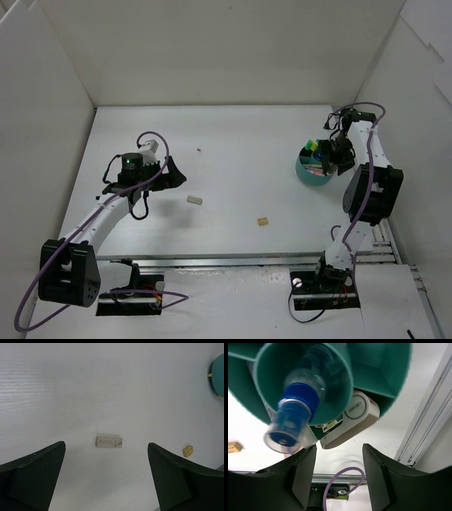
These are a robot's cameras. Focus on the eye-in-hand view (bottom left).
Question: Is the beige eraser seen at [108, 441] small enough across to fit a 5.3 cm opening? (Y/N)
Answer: Y.

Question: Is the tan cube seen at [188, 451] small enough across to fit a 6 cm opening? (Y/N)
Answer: Y.

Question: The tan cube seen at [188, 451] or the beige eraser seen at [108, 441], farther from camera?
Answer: The tan cube.

